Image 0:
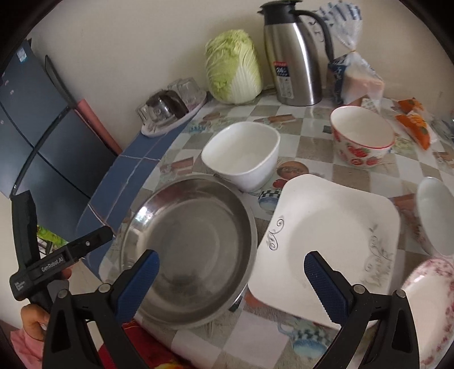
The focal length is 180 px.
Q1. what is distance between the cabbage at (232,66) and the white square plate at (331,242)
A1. 40.0cm.

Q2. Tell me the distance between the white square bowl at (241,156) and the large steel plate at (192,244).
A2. 17.9cm.

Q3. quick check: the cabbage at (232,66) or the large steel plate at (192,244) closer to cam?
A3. The large steel plate.

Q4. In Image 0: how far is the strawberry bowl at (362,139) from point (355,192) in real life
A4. 14.6cm.

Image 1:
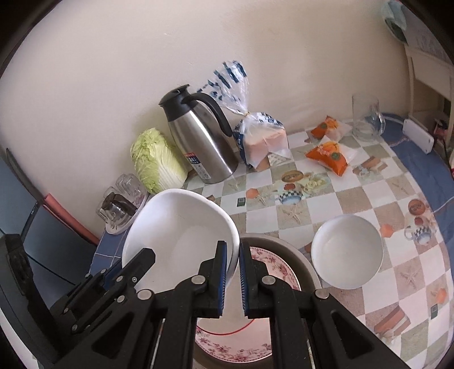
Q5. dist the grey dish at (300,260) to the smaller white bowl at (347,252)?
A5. 9.7cm.

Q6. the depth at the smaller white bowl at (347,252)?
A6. 22.8cm.

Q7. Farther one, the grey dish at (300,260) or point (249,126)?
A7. Point (249,126).

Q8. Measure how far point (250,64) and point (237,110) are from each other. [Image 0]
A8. 13.5cm.

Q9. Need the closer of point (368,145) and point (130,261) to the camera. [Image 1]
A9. Point (130,261).

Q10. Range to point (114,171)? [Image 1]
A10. 68.0cm.

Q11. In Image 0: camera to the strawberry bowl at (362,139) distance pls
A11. 24.2cm.

